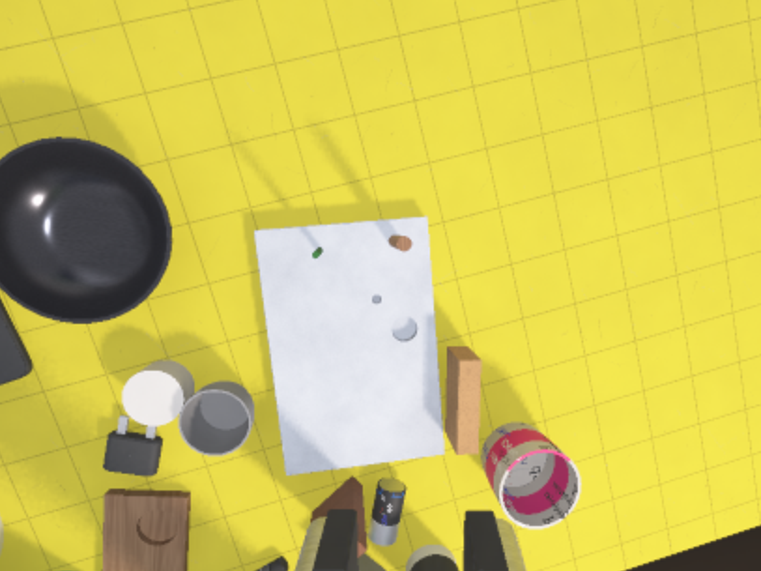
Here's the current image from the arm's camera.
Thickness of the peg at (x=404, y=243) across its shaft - 11mm
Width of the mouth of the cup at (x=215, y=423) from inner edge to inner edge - 50mm
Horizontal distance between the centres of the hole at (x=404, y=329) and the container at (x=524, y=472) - 161mm
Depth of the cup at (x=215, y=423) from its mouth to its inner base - 38mm
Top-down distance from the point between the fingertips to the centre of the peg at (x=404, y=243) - 75mm
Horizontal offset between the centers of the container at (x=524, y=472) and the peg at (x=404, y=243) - 226mm
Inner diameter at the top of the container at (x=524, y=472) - 63mm
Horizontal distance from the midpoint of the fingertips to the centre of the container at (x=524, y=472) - 187mm
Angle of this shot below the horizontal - 82 degrees
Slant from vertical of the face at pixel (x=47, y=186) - 49 degrees
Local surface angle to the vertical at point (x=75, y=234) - 90 degrees
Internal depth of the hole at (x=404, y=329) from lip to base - 9mm
